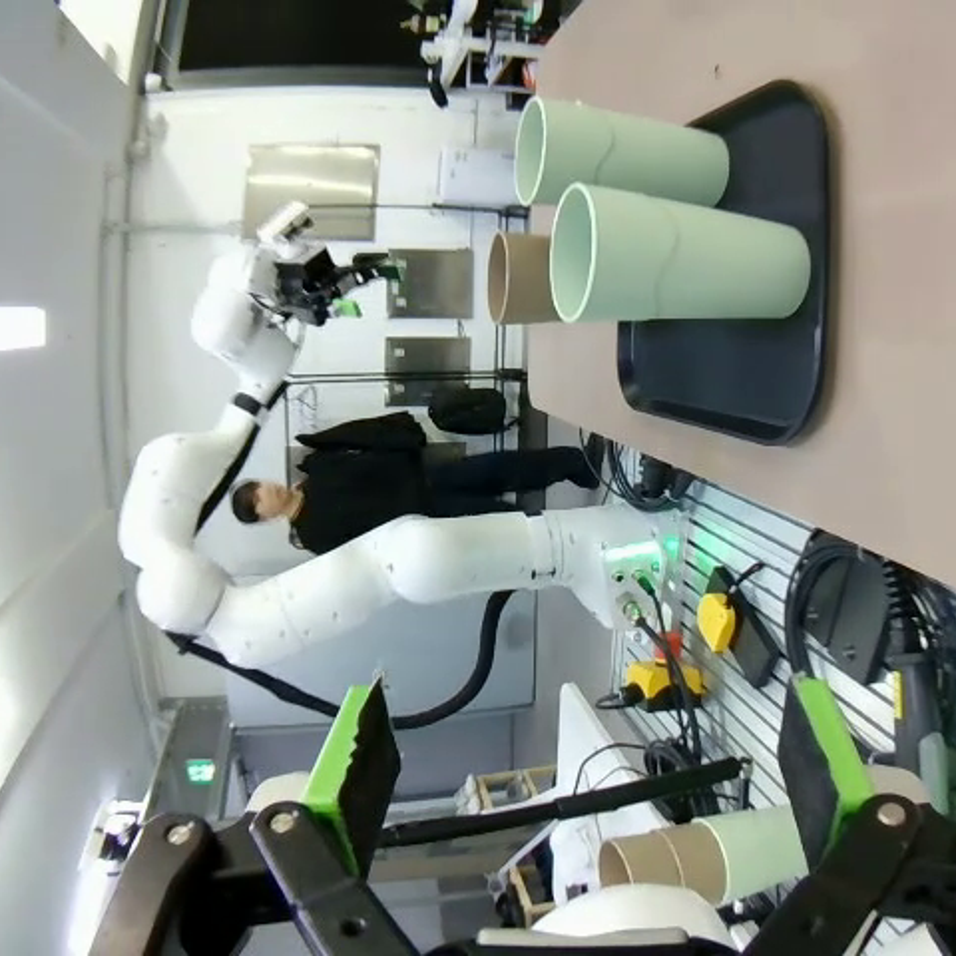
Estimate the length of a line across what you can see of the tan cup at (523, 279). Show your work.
Actual size ~ 7.7 cm
Endpoints: (523, 236), (523, 323)
Apparent size = 323 - 236 = 87 px
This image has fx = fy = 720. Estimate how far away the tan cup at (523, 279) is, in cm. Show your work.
Depth = focal length * actual size / apparent size = 720 * 7.7 / 87 = 63.7 cm
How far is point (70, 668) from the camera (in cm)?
286.6
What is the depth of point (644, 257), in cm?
40.5
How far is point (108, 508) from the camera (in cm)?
360.8
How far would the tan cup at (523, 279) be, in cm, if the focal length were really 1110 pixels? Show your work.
Depth = focal length * actual size / apparent size = 1110 * 7.7 / 87 = 98.2 cm
